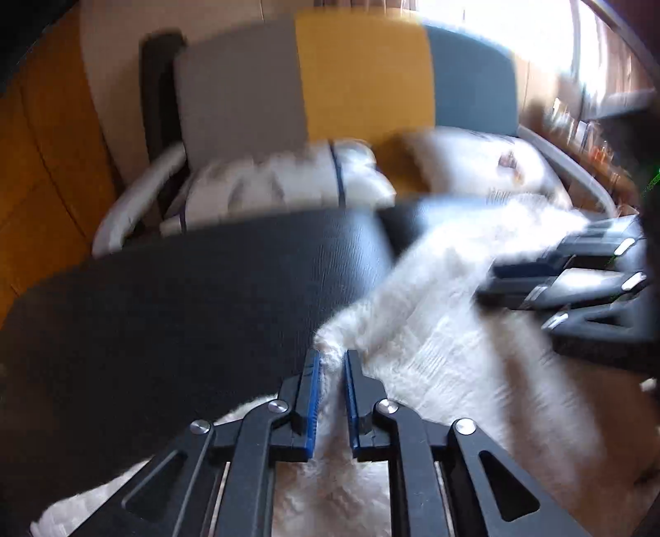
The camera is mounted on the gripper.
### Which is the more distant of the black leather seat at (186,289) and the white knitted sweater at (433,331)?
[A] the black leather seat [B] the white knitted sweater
A

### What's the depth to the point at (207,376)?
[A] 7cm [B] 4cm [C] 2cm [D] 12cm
D

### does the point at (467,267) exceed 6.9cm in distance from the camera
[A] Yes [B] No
A

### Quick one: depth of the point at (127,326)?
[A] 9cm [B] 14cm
B

